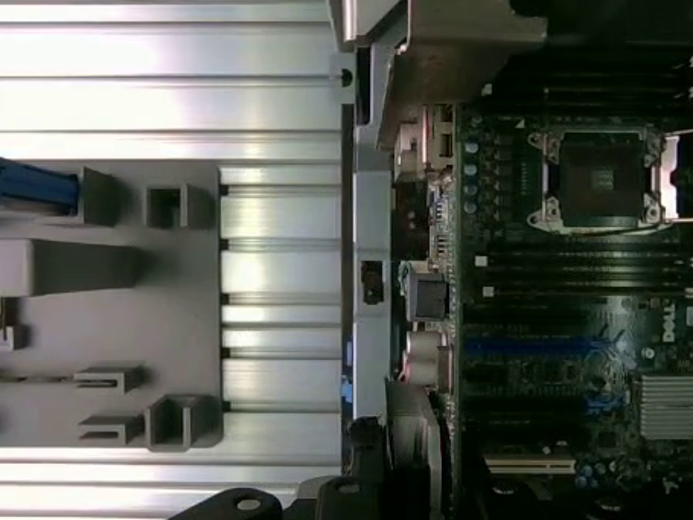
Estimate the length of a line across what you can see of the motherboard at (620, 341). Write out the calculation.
Real span ≈ 25.6 cm
Edge pixels: (611, 121), (626, 487)
Span in pixels = √((626 - 611)² + (487 - 121)²) = 366 px
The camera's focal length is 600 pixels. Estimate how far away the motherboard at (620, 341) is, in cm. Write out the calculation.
Distance = focal length · real span / span in pixels = 600 · 25.6 / 366 = 42.0 cm
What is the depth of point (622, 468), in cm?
42.0
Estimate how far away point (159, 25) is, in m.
0.436
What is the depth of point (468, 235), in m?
0.418
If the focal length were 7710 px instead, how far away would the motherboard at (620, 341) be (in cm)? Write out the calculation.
Distance = focal length · real span / span in pixels = 7710 · 25.6 / 366 = 539.3 cm
